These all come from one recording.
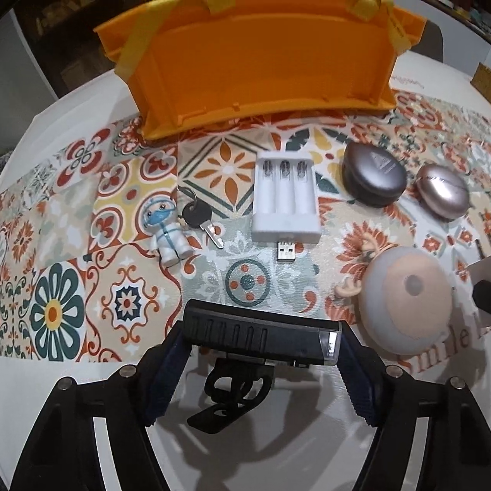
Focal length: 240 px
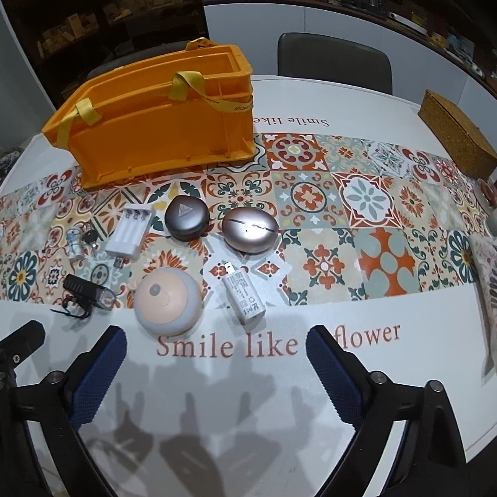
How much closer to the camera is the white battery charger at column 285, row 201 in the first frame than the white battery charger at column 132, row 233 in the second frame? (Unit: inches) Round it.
5 inches
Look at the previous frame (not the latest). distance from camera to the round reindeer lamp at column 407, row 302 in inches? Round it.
5 inches
